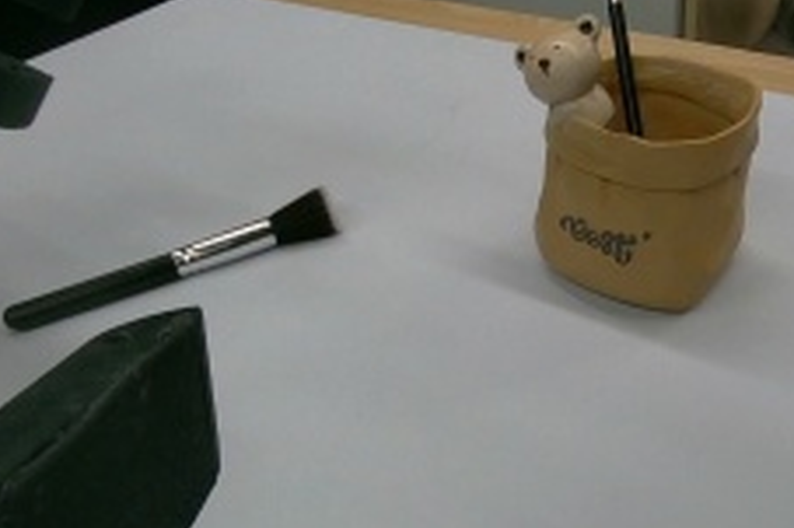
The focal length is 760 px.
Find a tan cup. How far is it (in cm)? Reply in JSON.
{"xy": [638, 225], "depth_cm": 27.5}
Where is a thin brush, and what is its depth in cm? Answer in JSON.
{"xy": [299, 225], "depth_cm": 35.4}
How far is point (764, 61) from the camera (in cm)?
50.9
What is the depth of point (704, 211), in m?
0.272
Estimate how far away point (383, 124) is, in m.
0.446
